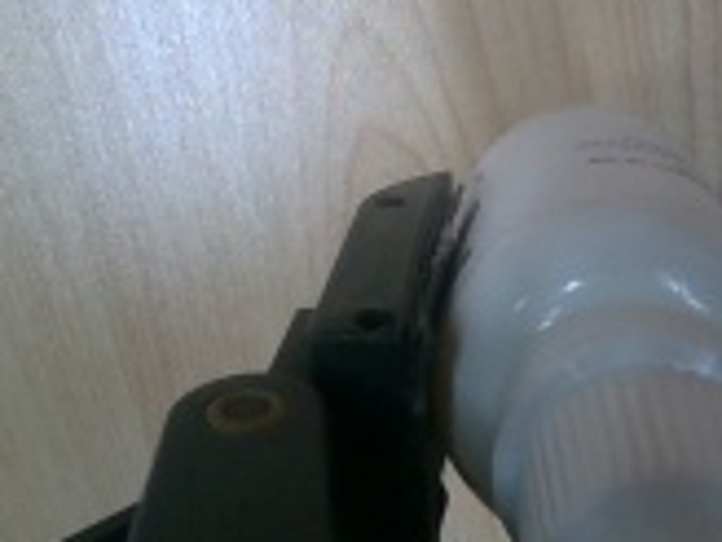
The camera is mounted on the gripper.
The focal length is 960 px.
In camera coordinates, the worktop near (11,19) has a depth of 14 cm.
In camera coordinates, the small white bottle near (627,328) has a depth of 7 cm.
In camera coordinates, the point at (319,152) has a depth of 14 cm.
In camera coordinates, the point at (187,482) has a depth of 7 cm.
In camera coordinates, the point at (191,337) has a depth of 16 cm.
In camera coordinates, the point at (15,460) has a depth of 17 cm.
